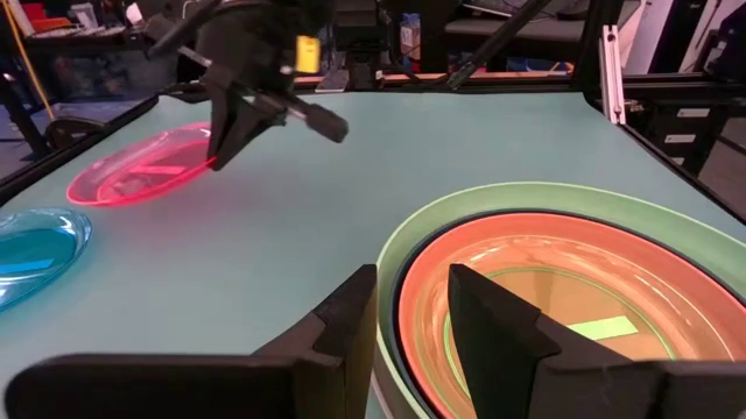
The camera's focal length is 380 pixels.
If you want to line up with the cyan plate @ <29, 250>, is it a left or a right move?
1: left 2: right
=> 1: left
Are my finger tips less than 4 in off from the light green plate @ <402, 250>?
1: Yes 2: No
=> 2: No
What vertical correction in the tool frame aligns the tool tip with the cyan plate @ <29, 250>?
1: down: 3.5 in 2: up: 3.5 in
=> 1: down: 3.5 in
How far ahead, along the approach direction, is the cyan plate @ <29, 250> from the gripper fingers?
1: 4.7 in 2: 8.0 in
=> 2: 8.0 in
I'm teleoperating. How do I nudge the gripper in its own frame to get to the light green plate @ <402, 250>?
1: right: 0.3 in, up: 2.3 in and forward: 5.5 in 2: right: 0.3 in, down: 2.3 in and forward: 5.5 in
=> 2: right: 0.3 in, down: 2.3 in and forward: 5.5 in
